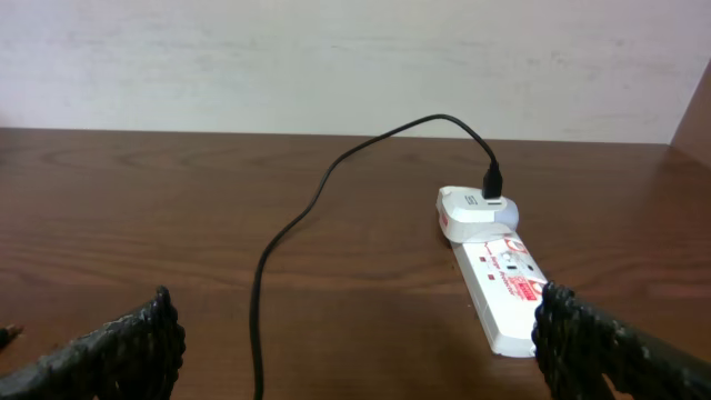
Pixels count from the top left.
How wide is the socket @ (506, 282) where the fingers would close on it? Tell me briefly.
Something like 0.064 metres.
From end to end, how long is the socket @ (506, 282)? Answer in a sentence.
I'd guess 0.105 metres.
